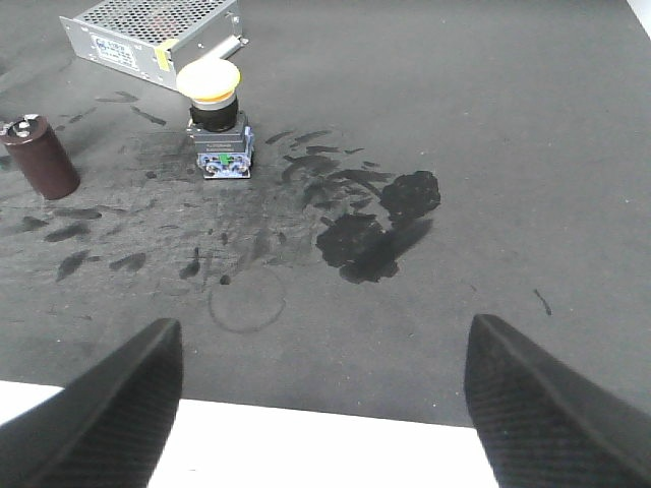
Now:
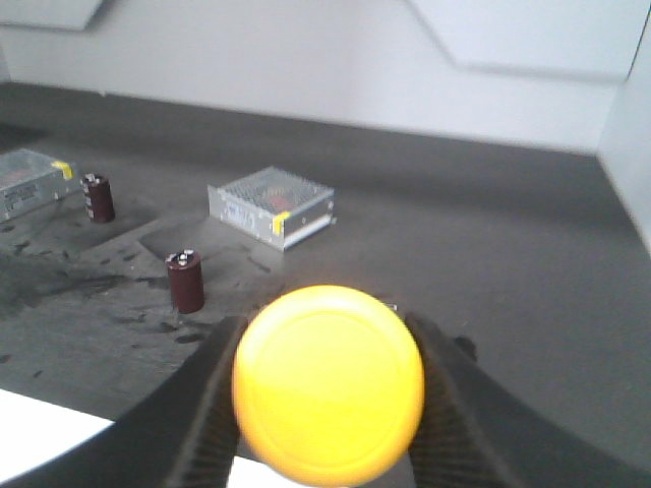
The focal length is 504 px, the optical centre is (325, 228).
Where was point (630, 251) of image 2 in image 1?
[615, 26]
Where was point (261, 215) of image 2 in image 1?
[140, 46]
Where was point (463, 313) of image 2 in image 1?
[419, 141]
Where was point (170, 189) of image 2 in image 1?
[19, 28]
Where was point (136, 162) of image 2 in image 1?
out of view
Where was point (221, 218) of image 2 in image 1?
[91, 57]
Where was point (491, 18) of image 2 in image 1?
out of view
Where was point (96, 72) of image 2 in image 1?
out of view
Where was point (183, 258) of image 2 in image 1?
[24, 127]
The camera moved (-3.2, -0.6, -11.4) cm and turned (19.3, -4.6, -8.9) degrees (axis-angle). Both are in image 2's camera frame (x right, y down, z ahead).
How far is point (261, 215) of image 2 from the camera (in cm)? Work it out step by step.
In image 1: (140, 46)
Lens distortion: small
Corrected for the turn = (140, 46) rotated by (-19.3, 4.6, 8.9) degrees = (210, 204)
Parallax in x = 210 − 261 = -51 px
Pixels from centre = 210 − 325 = -115 px
Depth = (focal length × move right − pixels from centre × move ahead) ÷ parallax = (504 × (-3.2) − (-115) × (-11.4)) ÷ (-51) = (-1612.8 − 1311) ÷ (-51) = -2923.8 ÷ (-51) = 57.3 cm
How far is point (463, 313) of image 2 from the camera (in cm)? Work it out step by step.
In image 1: (419, 141)
Lens distortion: small
Corrected for the turn = (419, 141) rotated by (-19.3, 4.6, 8.9) degrees = (462, 331)
Parallax in y = 331 − 313 = 18 px
Pixels from centre = 331 − 228 = 103 px
Depth = (focal length × move down − pixels from centre × move ahead) ÷ parallax = (504 × (-0.6) − 103 × (-11.4)) ÷ 18 = (-302.4 − (-1174.2)) ÷ 18 = 871.8 ÷ 18 = 48.4 cm
